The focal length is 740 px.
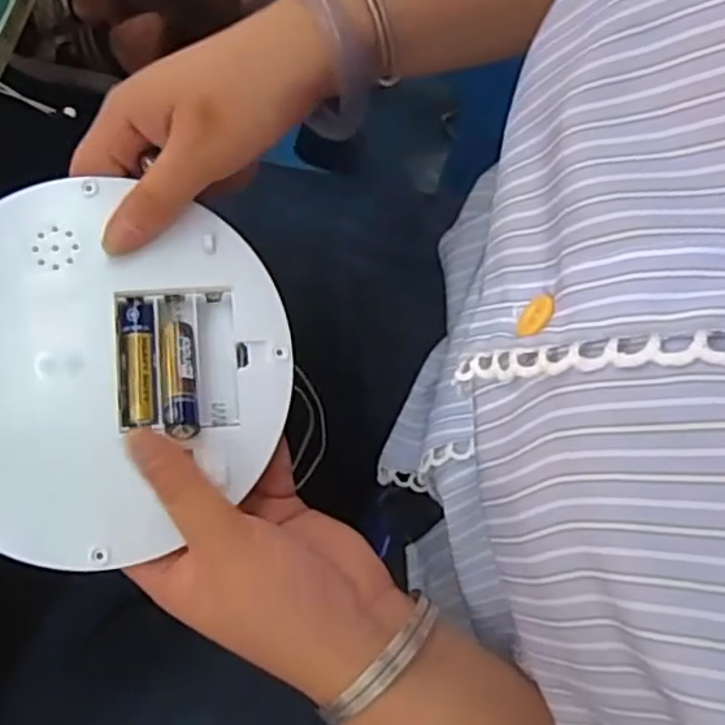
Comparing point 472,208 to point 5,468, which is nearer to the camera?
point 5,468

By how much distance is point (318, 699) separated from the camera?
258 mm

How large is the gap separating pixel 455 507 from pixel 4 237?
20.8 cm

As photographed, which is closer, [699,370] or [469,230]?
[699,370]

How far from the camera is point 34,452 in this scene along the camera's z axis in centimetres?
26.9

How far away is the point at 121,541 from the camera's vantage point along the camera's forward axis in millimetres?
269

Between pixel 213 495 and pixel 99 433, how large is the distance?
0.058 meters

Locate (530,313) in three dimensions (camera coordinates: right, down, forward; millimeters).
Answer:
(44, -13, 209)

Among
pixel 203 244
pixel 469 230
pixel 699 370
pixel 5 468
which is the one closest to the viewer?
pixel 699 370

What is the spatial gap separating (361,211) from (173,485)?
0.324 meters

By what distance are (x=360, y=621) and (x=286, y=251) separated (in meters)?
0.304

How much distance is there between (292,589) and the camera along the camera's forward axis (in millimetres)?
251

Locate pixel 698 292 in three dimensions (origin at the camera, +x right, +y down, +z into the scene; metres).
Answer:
(0.072, -0.015, 0.174)

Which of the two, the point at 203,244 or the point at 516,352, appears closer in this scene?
the point at 516,352

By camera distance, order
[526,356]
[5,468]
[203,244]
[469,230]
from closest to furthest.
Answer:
[526,356], [5,468], [203,244], [469,230]

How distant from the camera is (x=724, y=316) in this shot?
168 millimetres

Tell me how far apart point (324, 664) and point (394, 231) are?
32.1cm

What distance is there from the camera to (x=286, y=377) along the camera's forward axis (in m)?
0.294

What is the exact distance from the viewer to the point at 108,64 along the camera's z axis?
1104 mm

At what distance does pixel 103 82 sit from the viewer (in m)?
1.096

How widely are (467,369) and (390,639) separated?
9.9 cm

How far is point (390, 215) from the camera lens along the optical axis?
1.715 ft

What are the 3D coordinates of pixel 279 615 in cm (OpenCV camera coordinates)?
(-2.9, 8.6, 25.3)
